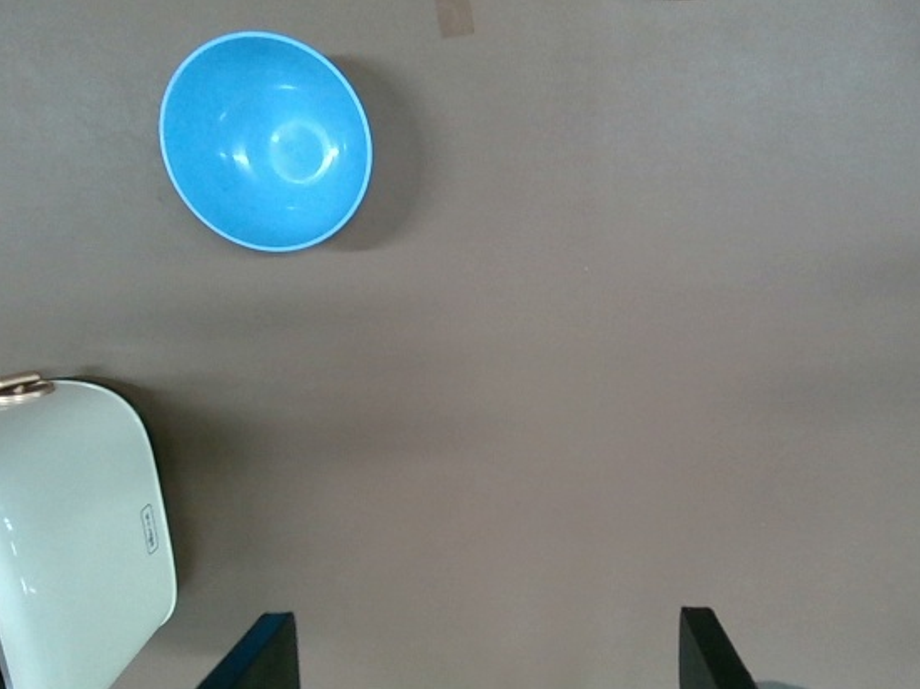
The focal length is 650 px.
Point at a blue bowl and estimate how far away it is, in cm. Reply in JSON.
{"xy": [266, 137], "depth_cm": 45.9}
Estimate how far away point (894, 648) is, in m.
0.62
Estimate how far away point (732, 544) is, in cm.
57.9
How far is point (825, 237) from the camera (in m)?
0.50
